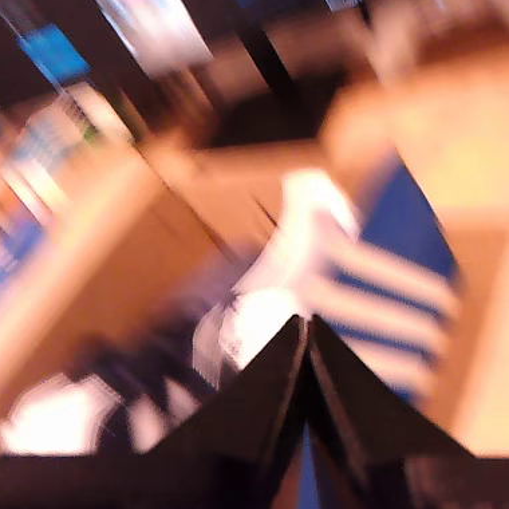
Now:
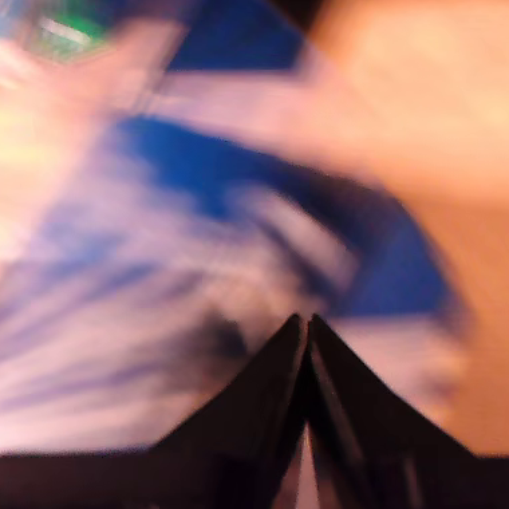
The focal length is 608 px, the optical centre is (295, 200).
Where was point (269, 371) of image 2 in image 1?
on the gripper
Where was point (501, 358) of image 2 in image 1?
[458, 265]
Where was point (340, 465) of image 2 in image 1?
on the gripper
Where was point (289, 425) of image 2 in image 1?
on the gripper
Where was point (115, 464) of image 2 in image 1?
on the gripper
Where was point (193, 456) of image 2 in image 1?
on the gripper
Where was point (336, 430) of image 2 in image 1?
on the gripper
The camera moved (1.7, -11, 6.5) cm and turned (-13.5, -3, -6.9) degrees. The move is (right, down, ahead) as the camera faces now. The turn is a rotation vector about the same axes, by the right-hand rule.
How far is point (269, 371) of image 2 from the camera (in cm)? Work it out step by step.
In image 1: it moves with the camera, so can't triangulate
Depth by eye ≈ 10.1 cm
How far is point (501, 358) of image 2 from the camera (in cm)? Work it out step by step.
In image 1: (458, 265)
Lens distortion: small
Without the rotation = (458, 265) rotated by (13.5, 3, 6.9) degrees = (492, 143)
Shift in y = 143 − 358 = -215 px
Pixels from centre = 143 − 200 = -57 px
Depth = (focal length × move down − pixels from centre × move ahead) / shift = (608 × (-11) − (-57) × 6.5) / (-215) = (-6688 − (-370.5)) / (-215) = -6317.5 / (-215) = 29.4 cm
